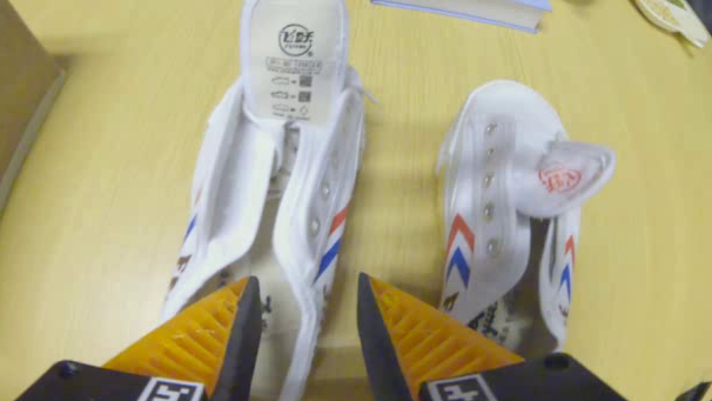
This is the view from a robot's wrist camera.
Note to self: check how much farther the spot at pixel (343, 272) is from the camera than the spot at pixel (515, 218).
5.9 cm
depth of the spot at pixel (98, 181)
21.3 cm
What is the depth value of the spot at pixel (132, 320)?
18.9 cm
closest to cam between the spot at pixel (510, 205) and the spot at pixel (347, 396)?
the spot at pixel (510, 205)
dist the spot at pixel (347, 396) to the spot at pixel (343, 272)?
8.5 cm
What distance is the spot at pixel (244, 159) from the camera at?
16.3 cm
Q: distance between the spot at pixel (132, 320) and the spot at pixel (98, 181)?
10.6 cm
